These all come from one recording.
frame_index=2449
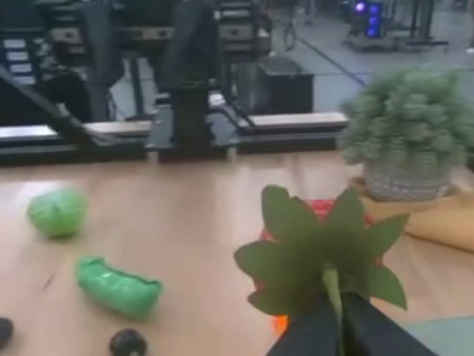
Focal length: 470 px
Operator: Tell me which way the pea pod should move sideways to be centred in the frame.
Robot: right
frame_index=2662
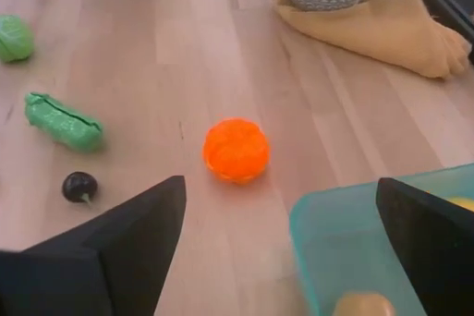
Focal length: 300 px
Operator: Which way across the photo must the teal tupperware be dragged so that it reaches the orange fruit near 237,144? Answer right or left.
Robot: left
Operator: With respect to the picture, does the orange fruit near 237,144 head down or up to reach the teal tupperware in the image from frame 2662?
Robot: down
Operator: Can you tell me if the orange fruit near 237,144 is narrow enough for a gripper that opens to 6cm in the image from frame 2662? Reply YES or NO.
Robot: YES
